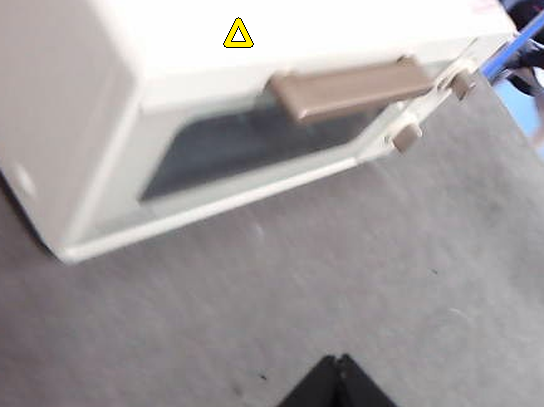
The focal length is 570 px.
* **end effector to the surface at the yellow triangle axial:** 19.4 centimetres
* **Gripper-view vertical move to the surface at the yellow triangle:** up
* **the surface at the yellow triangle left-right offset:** 4.9 centimetres to the left
